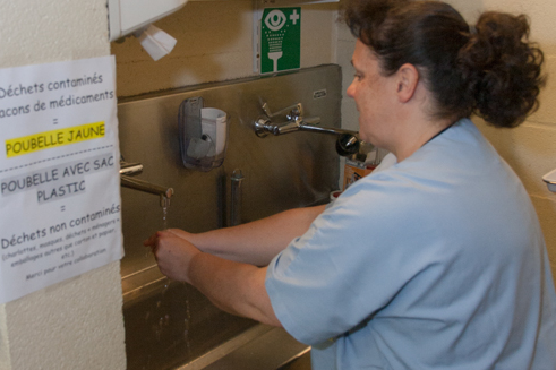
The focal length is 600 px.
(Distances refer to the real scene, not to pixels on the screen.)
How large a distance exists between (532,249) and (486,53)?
1.05 ft

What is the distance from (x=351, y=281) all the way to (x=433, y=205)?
0.16 metres

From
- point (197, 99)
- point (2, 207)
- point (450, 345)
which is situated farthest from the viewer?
point (197, 99)

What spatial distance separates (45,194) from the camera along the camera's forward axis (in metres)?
0.73

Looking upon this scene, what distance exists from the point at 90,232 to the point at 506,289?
0.63 m

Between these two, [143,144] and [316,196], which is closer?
[143,144]

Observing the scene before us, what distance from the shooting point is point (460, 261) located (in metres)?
0.88

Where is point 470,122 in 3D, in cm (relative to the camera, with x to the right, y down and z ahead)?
(32, -11, 101)

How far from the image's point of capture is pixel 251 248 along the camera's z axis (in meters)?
1.37

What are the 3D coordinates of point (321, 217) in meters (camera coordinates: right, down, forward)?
(0.07, 0.05, 0.95)

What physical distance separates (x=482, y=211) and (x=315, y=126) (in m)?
0.94

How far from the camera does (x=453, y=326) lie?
3.01 feet

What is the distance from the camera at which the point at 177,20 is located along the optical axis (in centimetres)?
146

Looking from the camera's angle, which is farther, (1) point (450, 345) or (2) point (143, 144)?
(2) point (143, 144)

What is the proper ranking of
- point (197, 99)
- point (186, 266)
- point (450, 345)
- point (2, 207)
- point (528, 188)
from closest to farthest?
point (2, 207)
point (450, 345)
point (186, 266)
point (197, 99)
point (528, 188)

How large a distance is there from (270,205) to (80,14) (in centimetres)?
114

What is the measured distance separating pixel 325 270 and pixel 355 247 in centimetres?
6

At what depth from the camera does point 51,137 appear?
2.35ft

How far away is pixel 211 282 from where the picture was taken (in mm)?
1119

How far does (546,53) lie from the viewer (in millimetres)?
1650

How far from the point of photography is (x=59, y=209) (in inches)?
29.4

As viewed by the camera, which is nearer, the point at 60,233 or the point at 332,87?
the point at 60,233

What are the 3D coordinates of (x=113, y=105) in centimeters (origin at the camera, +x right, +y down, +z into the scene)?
(-22, -11, 79)
